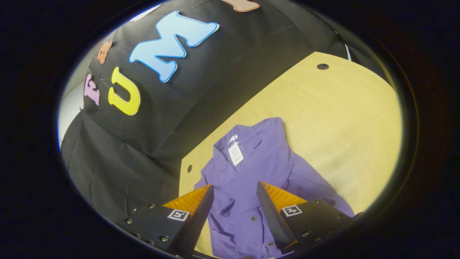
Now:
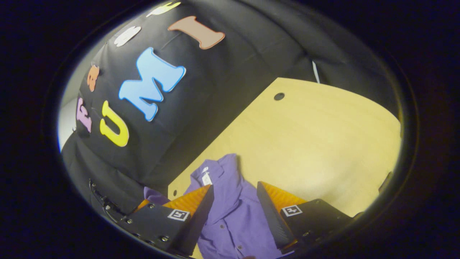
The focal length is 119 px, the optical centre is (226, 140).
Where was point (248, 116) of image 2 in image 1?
[287, 82]
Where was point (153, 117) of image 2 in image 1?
[171, 77]
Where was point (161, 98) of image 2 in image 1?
[183, 54]
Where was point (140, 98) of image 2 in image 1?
[156, 56]
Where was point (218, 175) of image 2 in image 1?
[254, 146]
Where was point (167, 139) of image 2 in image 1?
[187, 103]
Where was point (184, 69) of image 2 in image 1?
[216, 24]
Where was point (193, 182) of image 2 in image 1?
[216, 155]
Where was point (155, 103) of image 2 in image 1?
[175, 60]
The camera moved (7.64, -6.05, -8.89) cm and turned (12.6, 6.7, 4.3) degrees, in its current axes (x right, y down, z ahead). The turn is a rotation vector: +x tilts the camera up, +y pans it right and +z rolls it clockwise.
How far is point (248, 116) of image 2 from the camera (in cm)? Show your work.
Same point in image 1: (287, 82)
Lens distortion: too large to triangulate
Estimated depth: about 54.8 cm
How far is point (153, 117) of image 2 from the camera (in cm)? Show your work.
Same point in image 1: (171, 77)
Lens distortion: too large to triangulate
Estimated depth: about 49.6 cm
